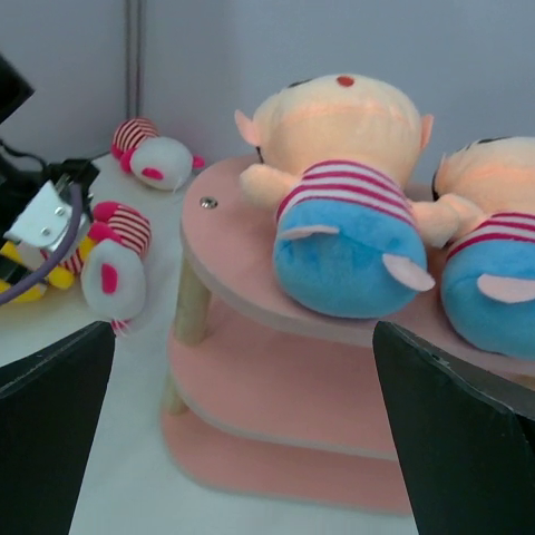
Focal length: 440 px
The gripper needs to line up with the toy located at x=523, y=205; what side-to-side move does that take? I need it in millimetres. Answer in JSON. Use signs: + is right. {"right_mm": 166}
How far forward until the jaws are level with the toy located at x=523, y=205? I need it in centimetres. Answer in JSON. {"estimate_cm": 11.7}
